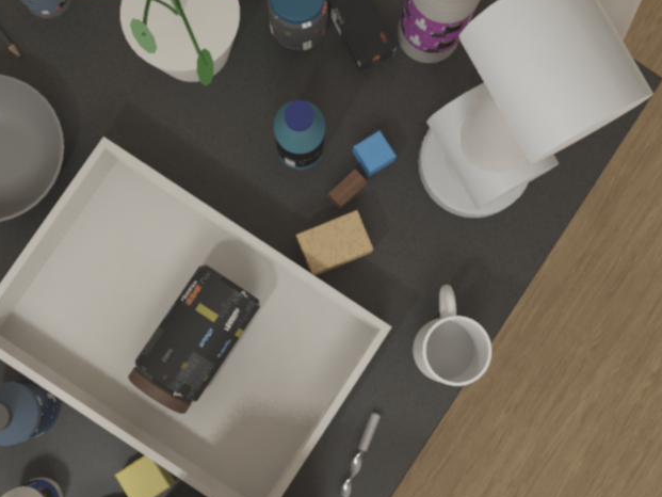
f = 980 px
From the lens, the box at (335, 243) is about 111 cm away.
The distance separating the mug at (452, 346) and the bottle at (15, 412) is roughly 49 cm.
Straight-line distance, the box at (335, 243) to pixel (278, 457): 25 cm.
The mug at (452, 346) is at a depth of 114 cm.
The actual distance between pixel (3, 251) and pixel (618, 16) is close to 75 cm.
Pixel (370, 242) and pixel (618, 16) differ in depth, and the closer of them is pixel (618, 16).
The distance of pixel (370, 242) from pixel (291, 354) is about 16 cm.
